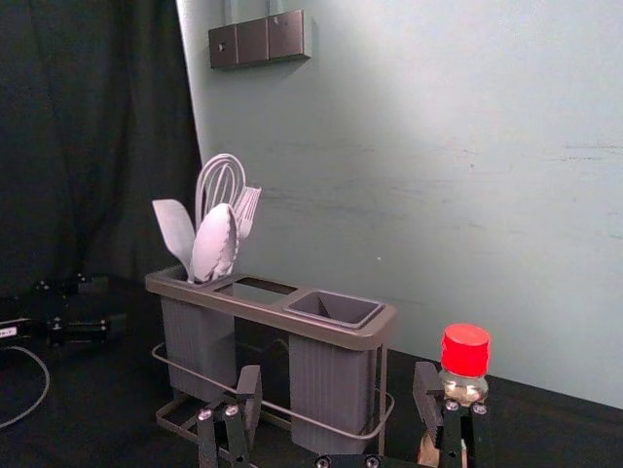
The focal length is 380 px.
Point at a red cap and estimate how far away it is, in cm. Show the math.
Location: (465, 341)
Endpoints: (462, 375), (467, 324)
Span in pixels = sqrt((467 - 462)^2 + (375 - 324)^2) = 51 px
Actual span ≈ 3.5 cm
Depth = focal length * actual span / span in pixels = 380 * 3.5 / 51 = 26.1 cm
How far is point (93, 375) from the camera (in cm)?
48.2
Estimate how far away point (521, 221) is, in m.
0.69
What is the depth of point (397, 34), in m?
0.73
